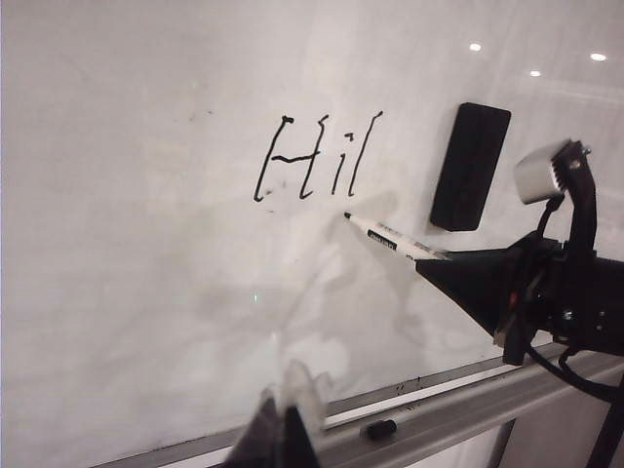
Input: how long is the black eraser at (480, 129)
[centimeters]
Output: I'd guess 12.2 cm.
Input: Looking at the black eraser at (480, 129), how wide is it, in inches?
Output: Probably around 2.1 in.
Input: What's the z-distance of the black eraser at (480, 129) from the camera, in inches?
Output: Maybe 16.5 in.
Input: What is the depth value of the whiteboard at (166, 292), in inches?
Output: Looks like 12.6 in.
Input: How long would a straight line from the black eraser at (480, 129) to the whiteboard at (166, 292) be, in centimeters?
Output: Around 31.4 cm.
